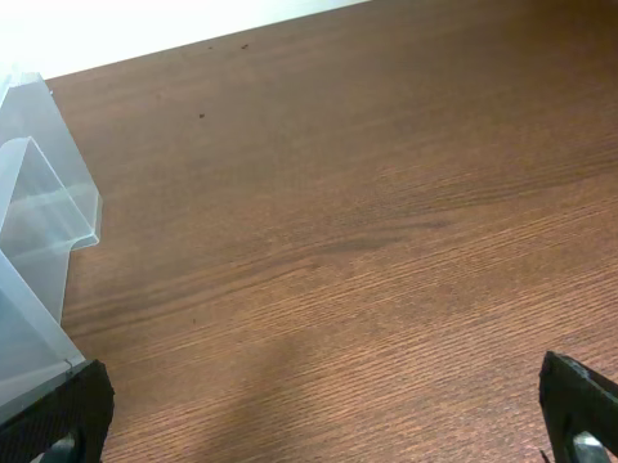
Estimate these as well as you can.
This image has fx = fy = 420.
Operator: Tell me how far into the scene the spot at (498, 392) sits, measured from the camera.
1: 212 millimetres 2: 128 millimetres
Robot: 1
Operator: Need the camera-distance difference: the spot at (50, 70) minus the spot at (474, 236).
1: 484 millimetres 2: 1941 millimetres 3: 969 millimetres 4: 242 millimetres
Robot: 4
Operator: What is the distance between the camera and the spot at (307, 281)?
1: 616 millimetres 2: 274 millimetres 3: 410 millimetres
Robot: 2
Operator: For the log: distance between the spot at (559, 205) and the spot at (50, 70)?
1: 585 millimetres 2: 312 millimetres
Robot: 1
